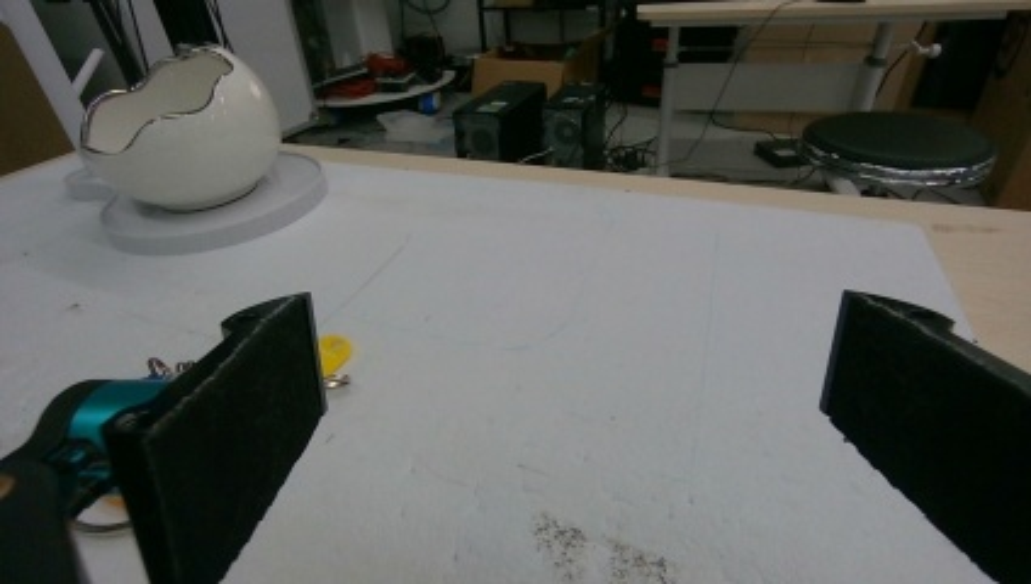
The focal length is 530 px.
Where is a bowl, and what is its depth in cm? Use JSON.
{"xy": [181, 135], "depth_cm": 34.6}
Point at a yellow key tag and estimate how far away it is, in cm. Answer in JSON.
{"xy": [334, 346], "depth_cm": 27.3}
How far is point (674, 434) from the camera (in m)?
0.217
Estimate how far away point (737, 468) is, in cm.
20.2
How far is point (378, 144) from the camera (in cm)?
249.8
